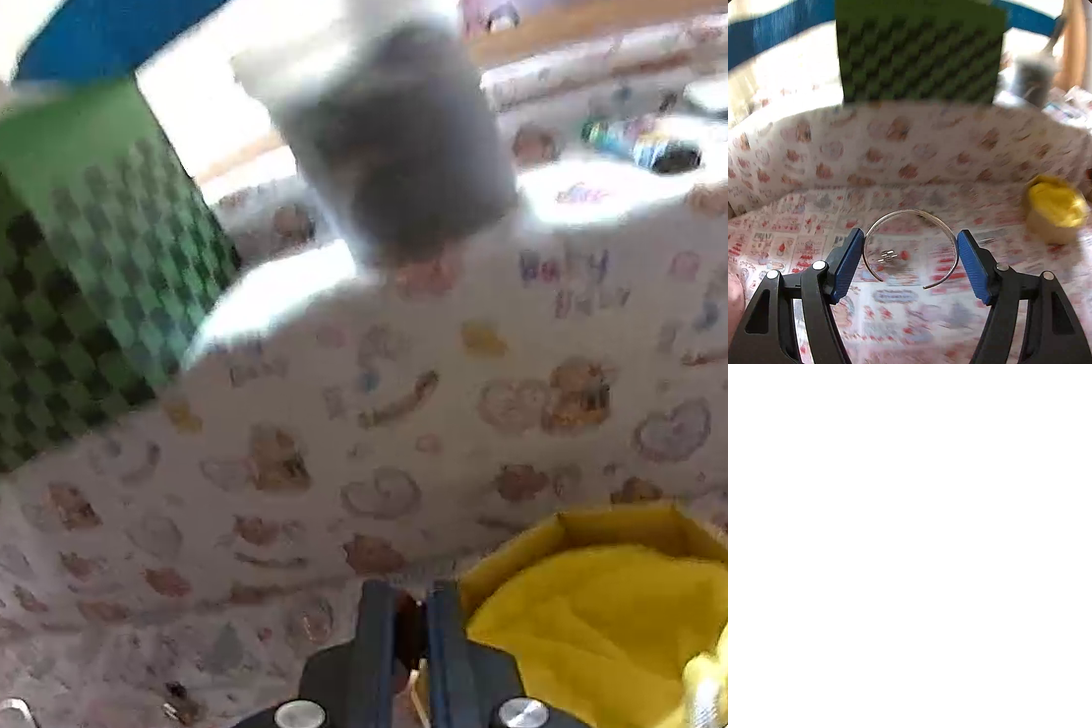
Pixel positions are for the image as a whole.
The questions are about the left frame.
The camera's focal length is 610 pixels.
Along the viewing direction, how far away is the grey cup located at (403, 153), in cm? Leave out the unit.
20.9
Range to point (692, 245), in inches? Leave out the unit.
7.2
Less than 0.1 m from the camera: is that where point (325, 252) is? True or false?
False.
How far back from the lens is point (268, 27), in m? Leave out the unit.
0.185
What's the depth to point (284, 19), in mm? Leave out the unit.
182
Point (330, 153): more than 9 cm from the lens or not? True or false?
True.
